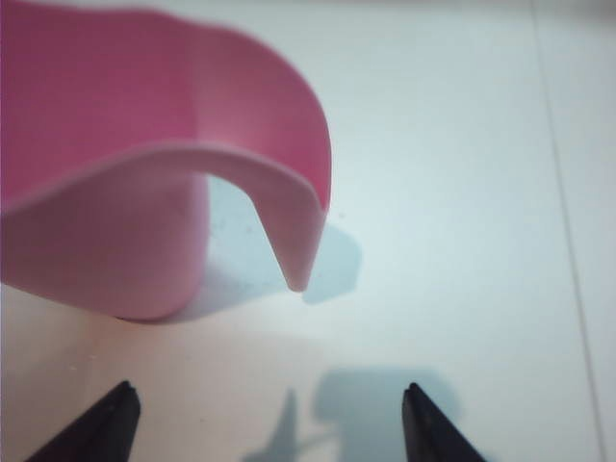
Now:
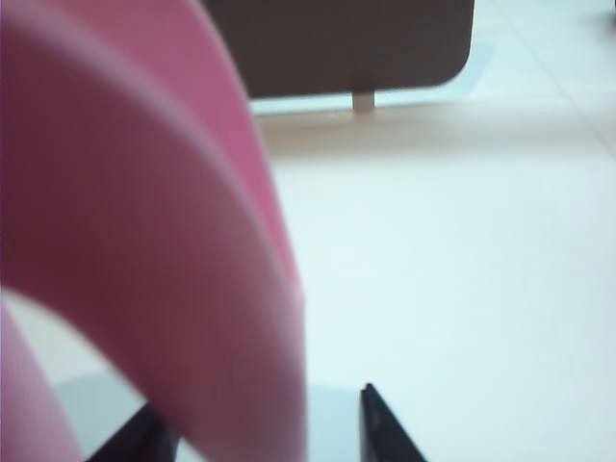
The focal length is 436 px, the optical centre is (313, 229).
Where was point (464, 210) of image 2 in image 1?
[418, 49]
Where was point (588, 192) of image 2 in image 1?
[507, 45]
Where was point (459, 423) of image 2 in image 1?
[381, 177]
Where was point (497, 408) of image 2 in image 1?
[403, 172]
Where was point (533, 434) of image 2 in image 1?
[418, 185]
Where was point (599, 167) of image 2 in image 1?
[523, 26]
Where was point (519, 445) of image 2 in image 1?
[409, 189]
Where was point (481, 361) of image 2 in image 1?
[402, 148]
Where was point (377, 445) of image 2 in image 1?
on the gripper
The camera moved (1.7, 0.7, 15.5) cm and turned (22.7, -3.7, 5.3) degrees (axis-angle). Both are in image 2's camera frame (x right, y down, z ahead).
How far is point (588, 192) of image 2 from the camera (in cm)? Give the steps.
Match in image 1: (507, 45)
Lens distortion: small
Without the rotation = (507, 45) rotated by (-22.7, 3.7, -5.3) degrees = (514, 208)
Shift in x = 514 − 588 = -74 px
Pixels from centre = 514 − 313 = 201 px
Depth = (focal length × move right − pixels from centre × move ahead) ÷ shift = (436 × 1.7 − 201 × 15.5) ÷ (-74) = (741.2 − 3115.5) ÷ (-74) = -2374.3 ÷ (-74) = 32.1 cm
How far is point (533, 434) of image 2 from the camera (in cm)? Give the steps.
Match in image 1: (418, 185)
Lens distortion: small
Without the rotation = (418, 185) rotated by (-22.7, 3.7, -5.3) degrees = (457, 351)
Shift in y = 351 − 434 = -83 px
Pixels from centre = 351 − 229 = 122 px
Depth = (focal length × move down − pixels from centre × move ahead) ÷ shift = (436 × 0.7 − 122 × 15.5) ÷ (-83) = (305.2 − 1891) ÷ (-83) = -1585.8 ÷ (-83) = 19.1 cm
